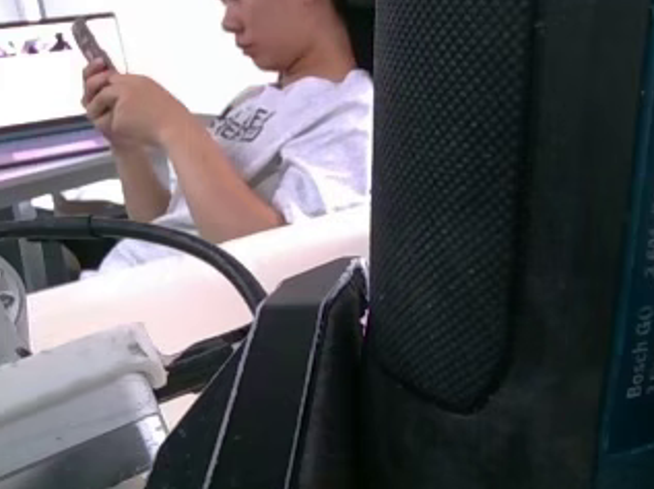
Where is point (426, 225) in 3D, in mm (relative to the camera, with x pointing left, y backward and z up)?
(-8, -68, 2)

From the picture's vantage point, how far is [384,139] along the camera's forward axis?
2.82 inches

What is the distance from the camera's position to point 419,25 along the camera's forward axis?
0.210ft

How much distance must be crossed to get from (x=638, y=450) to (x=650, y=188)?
0.024 metres

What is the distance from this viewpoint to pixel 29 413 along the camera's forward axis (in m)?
0.138

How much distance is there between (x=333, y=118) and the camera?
1.039 metres

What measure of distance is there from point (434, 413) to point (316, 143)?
0.976 meters

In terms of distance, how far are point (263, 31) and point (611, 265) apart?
115.8 cm

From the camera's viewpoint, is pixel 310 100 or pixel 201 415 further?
pixel 310 100

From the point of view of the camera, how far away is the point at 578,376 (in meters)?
0.064

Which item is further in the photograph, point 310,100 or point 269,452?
point 310,100

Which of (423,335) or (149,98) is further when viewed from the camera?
(149,98)

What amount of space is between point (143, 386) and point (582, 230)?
0.102 m

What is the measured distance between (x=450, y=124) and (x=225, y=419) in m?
0.030

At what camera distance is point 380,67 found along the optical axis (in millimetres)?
71

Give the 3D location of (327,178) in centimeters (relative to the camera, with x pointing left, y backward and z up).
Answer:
(-0.2, -98.5, 8.0)

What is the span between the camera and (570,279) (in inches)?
2.45

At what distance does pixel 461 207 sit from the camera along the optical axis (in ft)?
0.212

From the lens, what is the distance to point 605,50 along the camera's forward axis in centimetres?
5.7

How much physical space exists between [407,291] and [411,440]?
0.56 inches

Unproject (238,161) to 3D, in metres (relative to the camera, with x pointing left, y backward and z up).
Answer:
(0.115, -1.099, 0.110)
